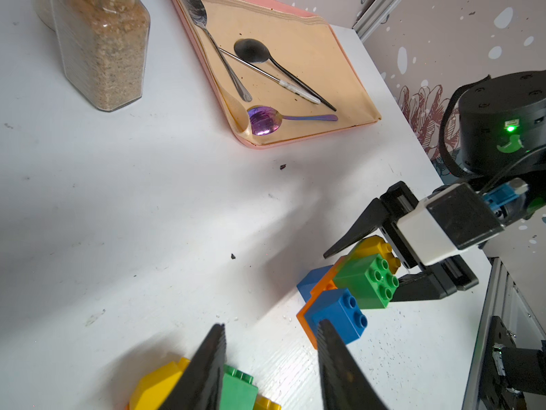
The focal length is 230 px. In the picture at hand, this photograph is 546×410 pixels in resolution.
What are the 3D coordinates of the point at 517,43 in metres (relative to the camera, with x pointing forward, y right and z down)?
(0.506, 0.536, -0.333)

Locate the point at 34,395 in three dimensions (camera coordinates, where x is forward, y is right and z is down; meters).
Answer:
(0.141, -0.147, 0.109)

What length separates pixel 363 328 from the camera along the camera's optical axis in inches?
6.71

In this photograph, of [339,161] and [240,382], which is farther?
[339,161]

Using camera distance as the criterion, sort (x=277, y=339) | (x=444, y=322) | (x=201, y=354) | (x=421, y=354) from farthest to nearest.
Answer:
(x=444, y=322) > (x=421, y=354) > (x=277, y=339) > (x=201, y=354)

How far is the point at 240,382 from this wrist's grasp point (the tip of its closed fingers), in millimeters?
112

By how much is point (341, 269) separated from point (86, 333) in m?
0.205

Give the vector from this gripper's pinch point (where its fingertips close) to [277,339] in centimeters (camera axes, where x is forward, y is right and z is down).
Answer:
(13.9, 0.6, 7.8)

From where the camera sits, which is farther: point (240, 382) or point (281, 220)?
point (281, 220)

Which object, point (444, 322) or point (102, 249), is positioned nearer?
point (102, 249)

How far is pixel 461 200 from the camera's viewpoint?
15.2 cm

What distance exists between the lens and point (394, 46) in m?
0.660

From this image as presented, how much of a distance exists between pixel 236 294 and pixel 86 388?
12.0cm

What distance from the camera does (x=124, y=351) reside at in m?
0.169

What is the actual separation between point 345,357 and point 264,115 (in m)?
0.288

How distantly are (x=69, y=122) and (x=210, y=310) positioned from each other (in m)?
0.199

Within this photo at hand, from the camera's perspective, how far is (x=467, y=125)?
0.186m

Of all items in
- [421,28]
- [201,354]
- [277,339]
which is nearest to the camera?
[201,354]

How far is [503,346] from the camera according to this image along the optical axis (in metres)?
0.448

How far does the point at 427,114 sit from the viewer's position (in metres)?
0.661

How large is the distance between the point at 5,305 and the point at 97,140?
0.428 feet

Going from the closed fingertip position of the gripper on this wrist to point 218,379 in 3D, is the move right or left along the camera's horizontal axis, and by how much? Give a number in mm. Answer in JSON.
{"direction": "left", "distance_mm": 18}

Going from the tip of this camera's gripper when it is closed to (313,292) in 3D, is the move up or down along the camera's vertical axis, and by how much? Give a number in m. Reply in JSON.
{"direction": "down", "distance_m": 0.025}

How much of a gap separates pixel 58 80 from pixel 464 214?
34.1cm

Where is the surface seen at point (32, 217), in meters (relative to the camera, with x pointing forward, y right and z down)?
(0.165, -0.176, 0.009)

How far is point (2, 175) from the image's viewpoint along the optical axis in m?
0.164

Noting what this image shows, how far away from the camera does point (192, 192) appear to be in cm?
23.7
